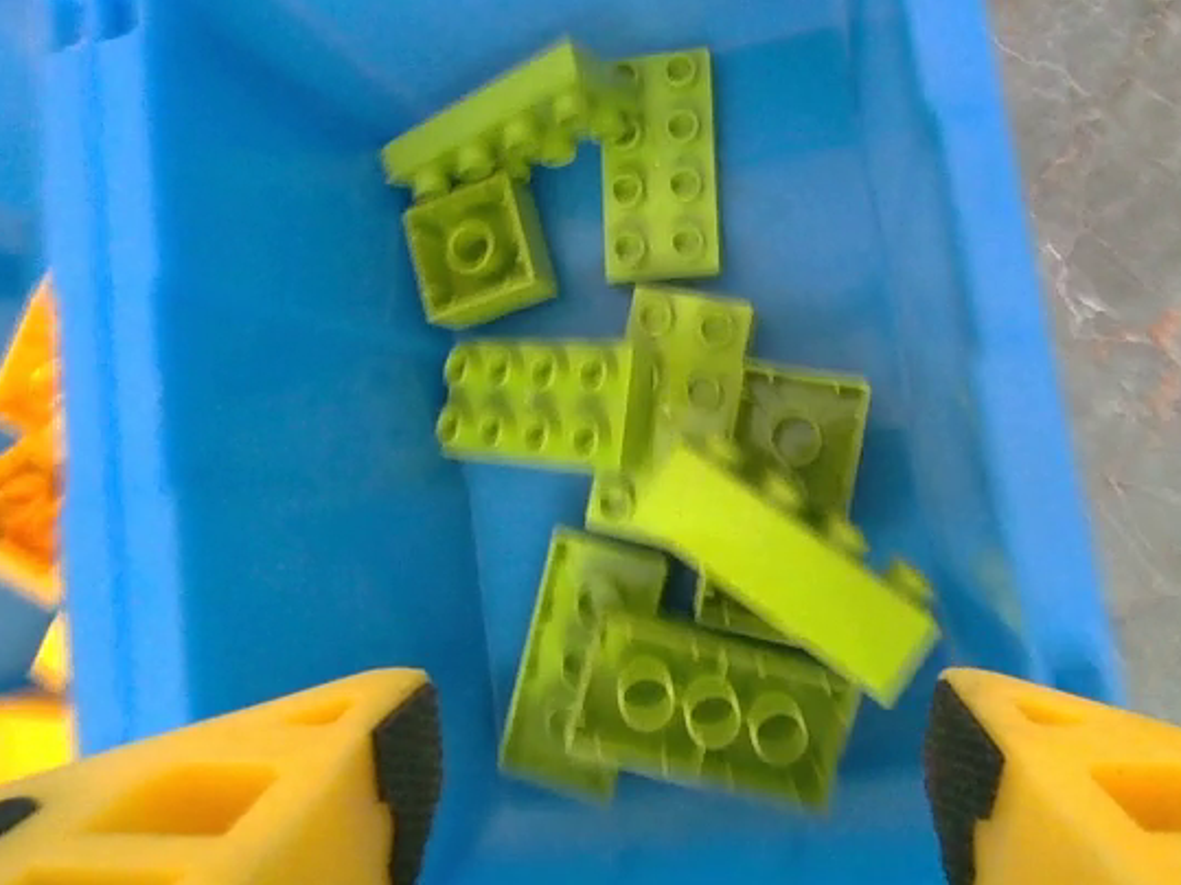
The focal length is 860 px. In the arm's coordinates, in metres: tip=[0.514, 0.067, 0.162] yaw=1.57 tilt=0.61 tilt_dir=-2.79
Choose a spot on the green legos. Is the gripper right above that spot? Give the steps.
Green legos: at (671, 507)
Going straight down, the gripper lands at: (777, 606)
Offset right in the image ≈ -0.021 m
Offset up in the image ≈ 0.020 m
Image right, in the arm's axes = (cos(yaw), sin(yaw)) = (cos(1.57), sin(1.57)) = (0.001, 1.000)
Image up, in the arm's axes = (-sin(yaw), cos(yaw)) = (-1.000, 0.001)
Move = offset right × image right + offset up × image up = -0.021 × (0.001, 1.000) + 0.020 × (-1.000, 0.001) = (-0.020, -0.021) m
Target = tip + move = (0.514, 0.067) + (-0.020, -0.021) = (0.494, 0.046) m
Length of the move = √((-0.020)² + (-0.021)²) = 0.029 m
Lined up (within 0.02 m)? 0.029 ≥ 0.02, so no
